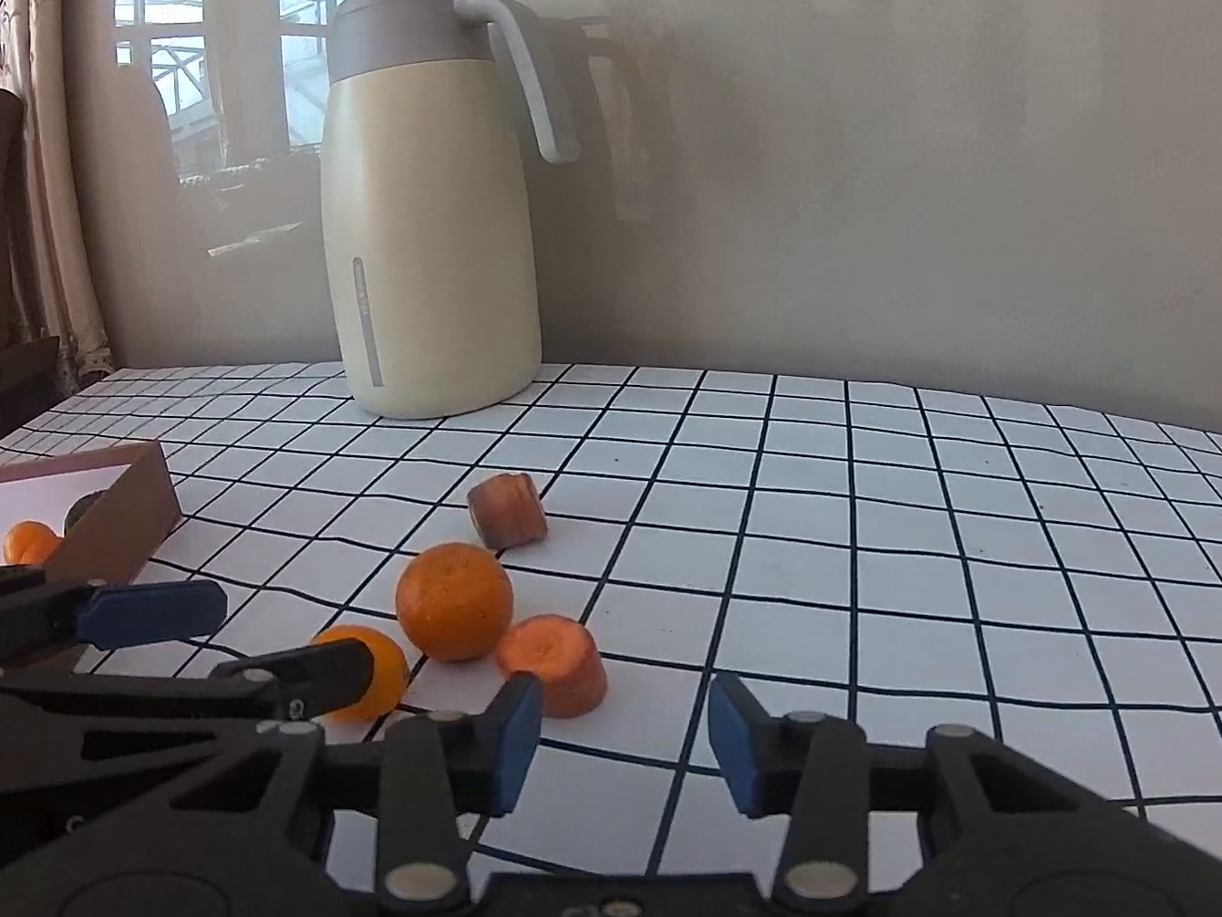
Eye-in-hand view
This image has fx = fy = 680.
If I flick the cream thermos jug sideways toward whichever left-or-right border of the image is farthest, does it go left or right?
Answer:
Right
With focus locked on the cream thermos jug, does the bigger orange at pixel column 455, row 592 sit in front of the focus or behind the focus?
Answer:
In front of the focus
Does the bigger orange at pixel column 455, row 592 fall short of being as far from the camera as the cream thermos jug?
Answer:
Yes
